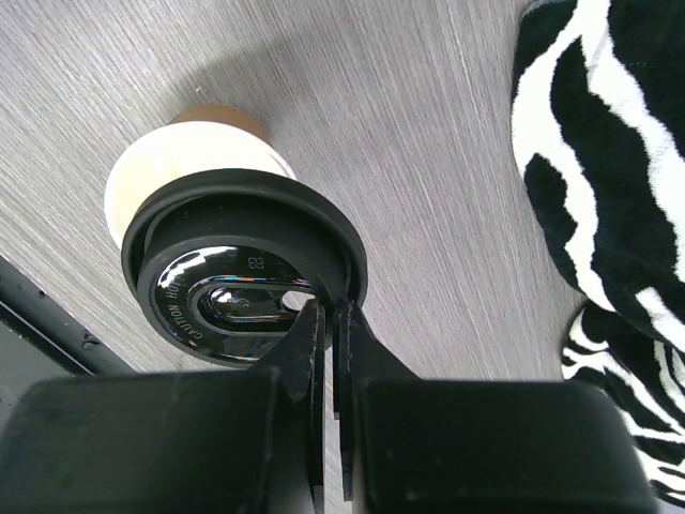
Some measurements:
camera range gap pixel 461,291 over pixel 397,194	6.8 cm
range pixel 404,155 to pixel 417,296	13.3 cm
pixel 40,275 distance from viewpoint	29.3 cm
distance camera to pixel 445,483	3.1 cm
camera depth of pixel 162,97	24.5 cm
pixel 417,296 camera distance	37.2 cm
